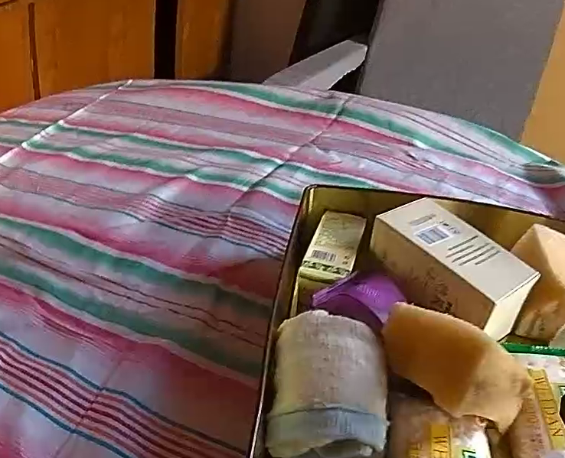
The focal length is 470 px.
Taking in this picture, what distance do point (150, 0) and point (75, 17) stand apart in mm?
240

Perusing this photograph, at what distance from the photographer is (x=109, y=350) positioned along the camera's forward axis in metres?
0.262

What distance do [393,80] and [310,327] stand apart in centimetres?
89.5

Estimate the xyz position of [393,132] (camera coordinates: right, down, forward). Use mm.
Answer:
(119, -111, 514)

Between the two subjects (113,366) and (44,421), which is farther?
(113,366)

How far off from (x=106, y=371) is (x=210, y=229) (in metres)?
0.145

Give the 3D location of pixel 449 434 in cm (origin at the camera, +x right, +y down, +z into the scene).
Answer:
(7.3, 9.0, 18.4)

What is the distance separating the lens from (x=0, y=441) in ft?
0.676

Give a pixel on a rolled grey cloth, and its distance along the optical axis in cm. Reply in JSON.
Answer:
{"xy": [331, 392], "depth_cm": 18.8}

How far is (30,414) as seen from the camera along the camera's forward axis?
22.2cm

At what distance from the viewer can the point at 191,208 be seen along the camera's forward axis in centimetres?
38.8

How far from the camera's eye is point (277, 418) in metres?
0.190

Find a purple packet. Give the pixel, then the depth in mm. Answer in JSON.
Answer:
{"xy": [361, 297], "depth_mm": 247}

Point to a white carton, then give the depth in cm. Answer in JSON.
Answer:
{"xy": [457, 260], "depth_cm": 25.6}

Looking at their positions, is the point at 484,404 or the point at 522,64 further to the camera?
the point at 522,64

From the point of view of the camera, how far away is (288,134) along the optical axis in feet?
1.668

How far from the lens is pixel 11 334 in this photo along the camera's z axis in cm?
27.1

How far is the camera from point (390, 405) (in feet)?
0.668

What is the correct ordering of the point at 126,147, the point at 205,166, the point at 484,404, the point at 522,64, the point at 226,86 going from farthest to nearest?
the point at 522,64 → the point at 226,86 → the point at 126,147 → the point at 205,166 → the point at 484,404

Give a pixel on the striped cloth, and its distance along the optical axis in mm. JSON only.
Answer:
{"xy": [88, 270], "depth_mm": 324}

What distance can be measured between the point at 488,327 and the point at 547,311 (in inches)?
1.89
